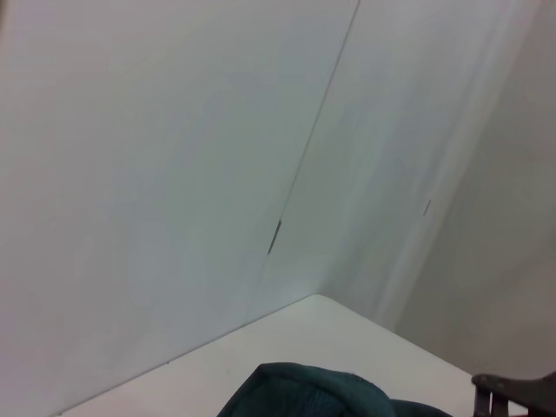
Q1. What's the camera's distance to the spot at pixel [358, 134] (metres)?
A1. roughly 0.667 m

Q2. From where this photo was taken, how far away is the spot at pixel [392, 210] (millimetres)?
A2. roughly 962 mm

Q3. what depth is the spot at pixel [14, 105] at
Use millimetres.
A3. roughly 268 mm

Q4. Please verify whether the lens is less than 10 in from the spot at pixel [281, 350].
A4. no

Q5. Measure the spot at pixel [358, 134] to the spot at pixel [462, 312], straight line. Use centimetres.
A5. roughly 97.9 cm

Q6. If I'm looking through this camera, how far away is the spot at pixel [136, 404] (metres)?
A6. roughly 0.469 m

